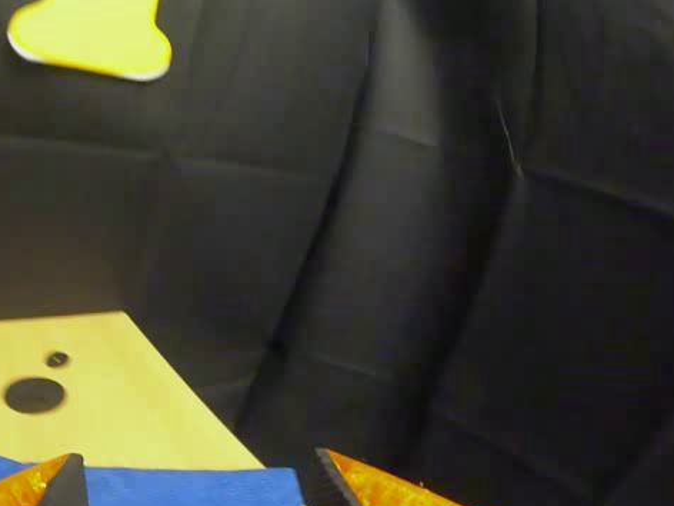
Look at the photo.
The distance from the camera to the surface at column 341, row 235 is 70 centimeters.
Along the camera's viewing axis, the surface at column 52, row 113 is 36 centimeters out.
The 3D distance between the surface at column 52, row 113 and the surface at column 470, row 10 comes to 62 centimeters.
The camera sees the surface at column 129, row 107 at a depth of 42 centimeters.
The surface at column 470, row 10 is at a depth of 63 centimeters.
